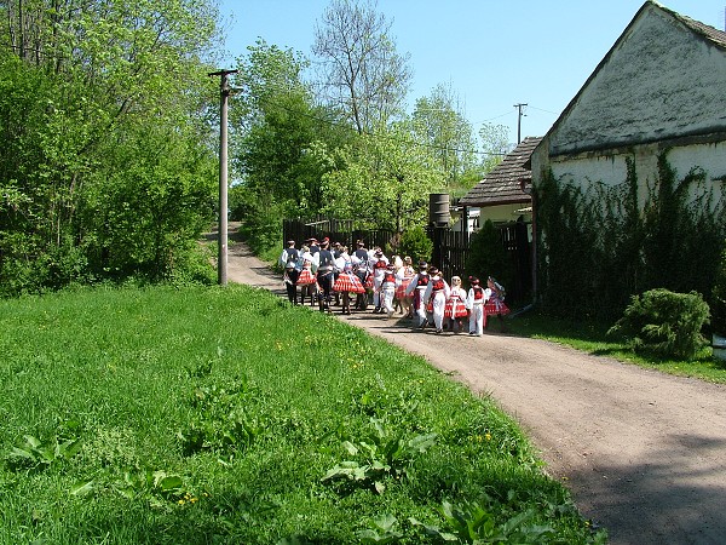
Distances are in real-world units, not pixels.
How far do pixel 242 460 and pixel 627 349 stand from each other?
8.67 metres

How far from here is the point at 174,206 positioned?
23375mm

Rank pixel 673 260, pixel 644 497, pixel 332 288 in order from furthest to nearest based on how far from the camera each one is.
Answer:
pixel 332 288, pixel 673 260, pixel 644 497

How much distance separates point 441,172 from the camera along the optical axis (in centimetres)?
3238

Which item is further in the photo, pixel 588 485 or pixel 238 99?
pixel 238 99

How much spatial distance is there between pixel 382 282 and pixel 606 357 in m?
6.92

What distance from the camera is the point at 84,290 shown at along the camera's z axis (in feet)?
73.6

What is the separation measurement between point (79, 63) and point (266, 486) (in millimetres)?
23040

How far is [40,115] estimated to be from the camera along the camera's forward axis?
2312 centimetres

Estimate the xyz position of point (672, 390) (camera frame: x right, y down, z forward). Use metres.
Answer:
(4.20, 1.60, 10.06)

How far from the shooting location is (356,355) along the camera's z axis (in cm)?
1164

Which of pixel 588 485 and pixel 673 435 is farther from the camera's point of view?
pixel 673 435

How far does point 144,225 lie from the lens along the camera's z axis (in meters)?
23.1

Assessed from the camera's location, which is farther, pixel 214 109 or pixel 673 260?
pixel 214 109

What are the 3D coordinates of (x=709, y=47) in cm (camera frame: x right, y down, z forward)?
(677, -439, 1446)

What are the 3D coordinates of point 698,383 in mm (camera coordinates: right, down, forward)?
(4795, 1581, 10570)

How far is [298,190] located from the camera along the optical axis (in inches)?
1668

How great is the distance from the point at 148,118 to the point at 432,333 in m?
15.3

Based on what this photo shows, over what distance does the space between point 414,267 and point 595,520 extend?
16223 millimetres

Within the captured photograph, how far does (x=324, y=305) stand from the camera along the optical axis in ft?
61.7

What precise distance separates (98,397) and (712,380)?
8366 millimetres

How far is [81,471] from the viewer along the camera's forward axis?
6.23 metres

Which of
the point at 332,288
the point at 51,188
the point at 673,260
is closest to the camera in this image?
the point at 673,260
